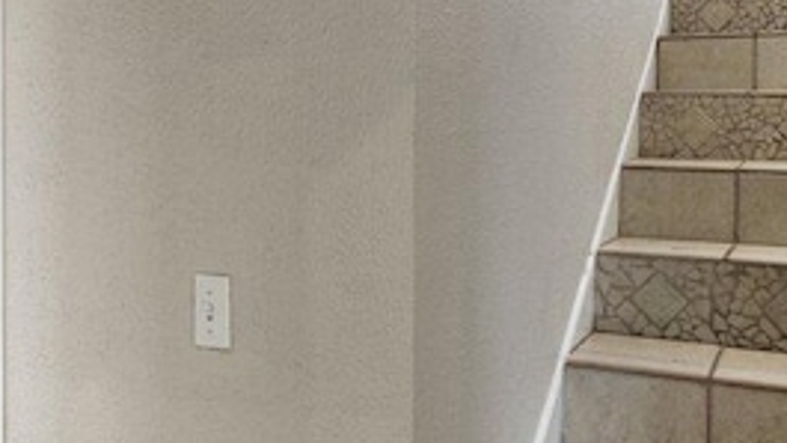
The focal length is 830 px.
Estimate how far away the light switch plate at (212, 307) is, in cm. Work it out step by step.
Edges: (212, 273), (212, 351)
True size ≈ 10.8 cm
Apparent size = 351 − 273 = 78 px
Depth = focal length × true size / apparent size = 830 × 10.8 / 78 = 114.9 cm
